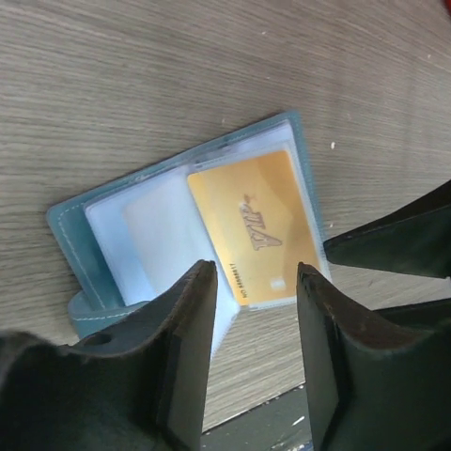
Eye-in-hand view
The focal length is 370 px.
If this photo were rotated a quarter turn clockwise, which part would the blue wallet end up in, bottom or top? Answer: top
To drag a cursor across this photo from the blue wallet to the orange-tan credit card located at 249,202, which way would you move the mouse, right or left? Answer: right
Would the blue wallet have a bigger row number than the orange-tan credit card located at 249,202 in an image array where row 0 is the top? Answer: yes
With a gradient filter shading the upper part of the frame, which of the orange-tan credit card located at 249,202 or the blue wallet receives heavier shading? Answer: the orange-tan credit card
